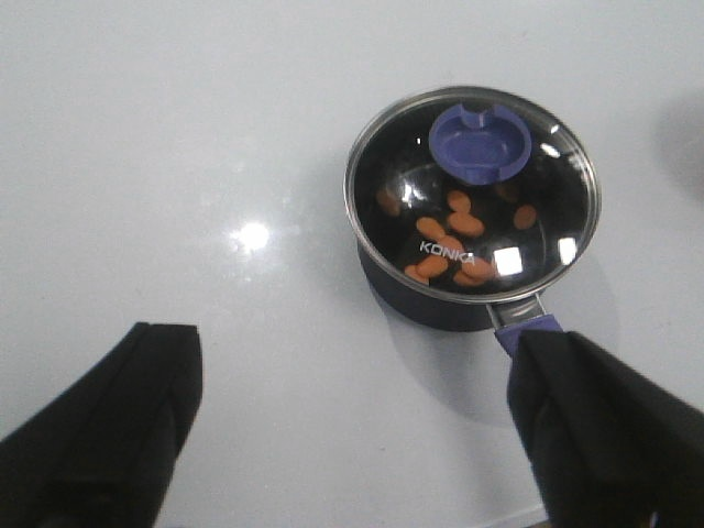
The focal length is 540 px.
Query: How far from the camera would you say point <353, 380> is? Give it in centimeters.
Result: The distance between the lens and point <353, 380> is 40.7 centimeters.
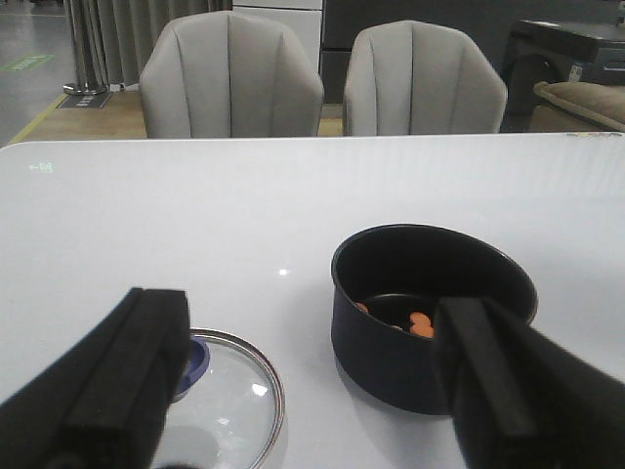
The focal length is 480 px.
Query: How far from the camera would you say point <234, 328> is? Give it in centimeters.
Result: The distance between the lens and point <234, 328> is 46.4 centimeters.
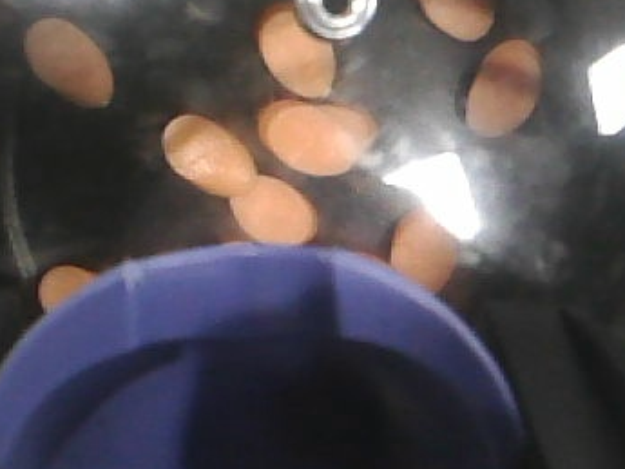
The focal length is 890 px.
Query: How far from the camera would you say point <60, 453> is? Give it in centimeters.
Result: The distance between the lens and point <60, 453> is 9.4 centimeters.
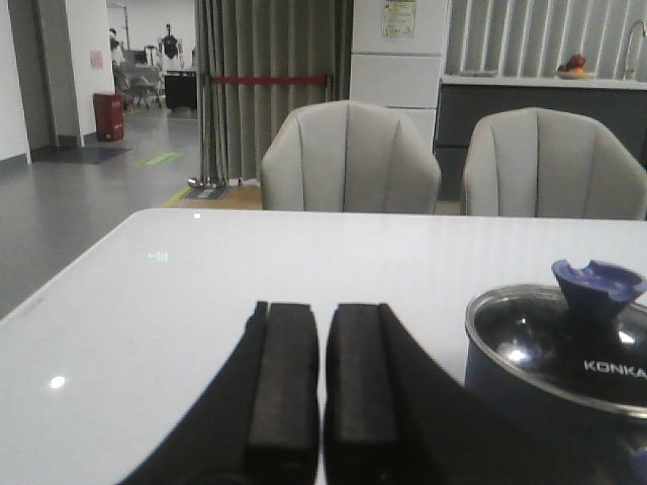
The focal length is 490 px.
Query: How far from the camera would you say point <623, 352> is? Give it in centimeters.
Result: The distance between the lens and point <623, 352> is 32.0 centimeters.
